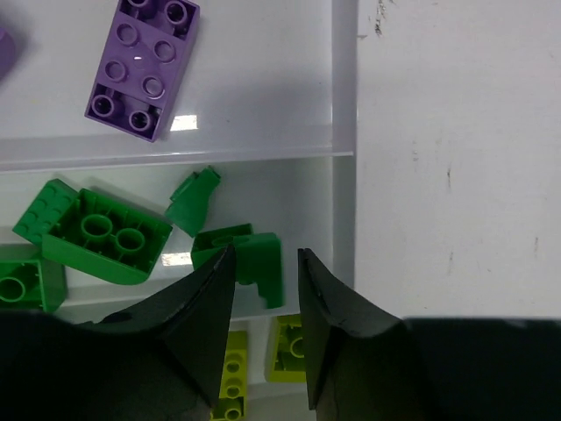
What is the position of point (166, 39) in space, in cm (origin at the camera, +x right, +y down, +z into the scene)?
(-4.9, -7.4, 14.6)

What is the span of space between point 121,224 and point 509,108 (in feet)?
0.76

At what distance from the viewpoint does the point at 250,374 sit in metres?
0.22

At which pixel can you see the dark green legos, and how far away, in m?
[105,237], 0.160 m

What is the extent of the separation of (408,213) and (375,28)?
107 mm

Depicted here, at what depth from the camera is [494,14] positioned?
0.19 meters

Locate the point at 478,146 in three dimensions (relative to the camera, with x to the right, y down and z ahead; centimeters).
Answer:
(12.2, -4.0, 20.8)

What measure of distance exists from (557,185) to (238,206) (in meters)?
0.21

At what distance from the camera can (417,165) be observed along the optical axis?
20.5cm

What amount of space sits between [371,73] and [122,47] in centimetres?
12.6

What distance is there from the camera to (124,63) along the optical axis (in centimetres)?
14.9

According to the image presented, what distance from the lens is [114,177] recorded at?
17.8cm

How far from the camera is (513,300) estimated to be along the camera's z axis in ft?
0.79

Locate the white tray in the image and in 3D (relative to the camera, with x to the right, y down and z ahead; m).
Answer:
(344, 105), at (0.035, -0.058, 0.187)

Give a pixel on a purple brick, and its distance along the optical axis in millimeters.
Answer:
[142,68], 151 millimeters

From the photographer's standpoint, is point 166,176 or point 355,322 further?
point 166,176

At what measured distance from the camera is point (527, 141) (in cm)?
21.2

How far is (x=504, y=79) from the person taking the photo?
0.20 meters

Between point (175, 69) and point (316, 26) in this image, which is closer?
point (175, 69)

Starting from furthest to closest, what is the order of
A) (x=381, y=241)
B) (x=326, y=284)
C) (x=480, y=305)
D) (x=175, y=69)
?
(x=480, y=305) > (x=381, y=241) > (x=175, y=69) > (x=326, y=284)
